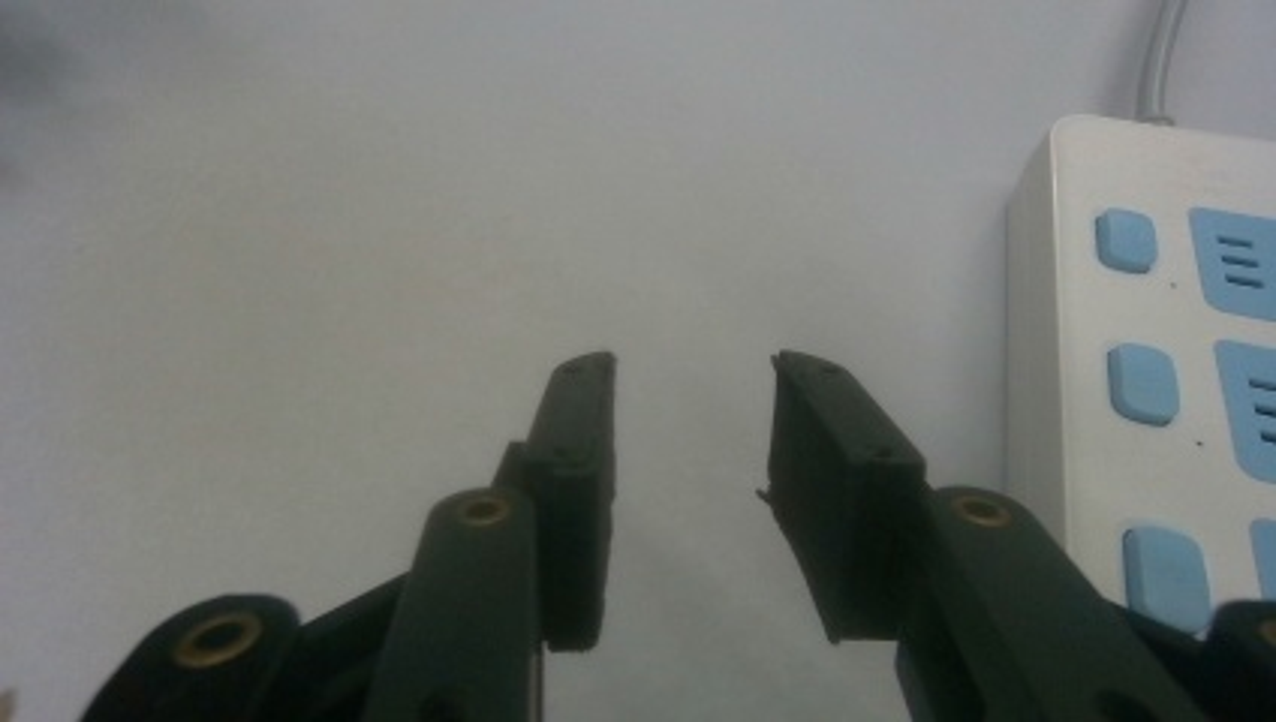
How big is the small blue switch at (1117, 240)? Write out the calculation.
Physical size: about 1.4 cm
Opposite edges: (1096, 240), (1154, 240)
Size in pixels = 1154 - 1096 = 58 px
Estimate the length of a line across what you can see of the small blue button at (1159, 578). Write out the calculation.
Physical size: about 1.3 cm
Opposite edges: (1126, 582), (1203, 575)
Size in pixels = sqrt((1203 - 1126)^2 + (582 - 575)^2) = 77 px
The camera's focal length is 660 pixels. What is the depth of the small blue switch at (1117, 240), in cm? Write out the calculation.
Depth = focal length * physical size / size in pixels = 660 * 1.4 / 58 = 15.9 cm
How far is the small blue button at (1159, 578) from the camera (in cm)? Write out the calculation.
Depth = focal length * physical size / size in pixels = 660 * 1.3 / 77 = 11.1 cm
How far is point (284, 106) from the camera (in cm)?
23.8
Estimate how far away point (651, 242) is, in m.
0.200
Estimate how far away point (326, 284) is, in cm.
19.4
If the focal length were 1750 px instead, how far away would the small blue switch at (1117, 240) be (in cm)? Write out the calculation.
Depth = focal length * physical size / size in pixels = 1750 * 1.4 / 58 = 42.2 cm
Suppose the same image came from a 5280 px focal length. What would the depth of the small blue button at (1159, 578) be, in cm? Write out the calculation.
Depth = focal length * physical size / size in pixels = 5280 * 1.3 / 77 = 89.1 cm
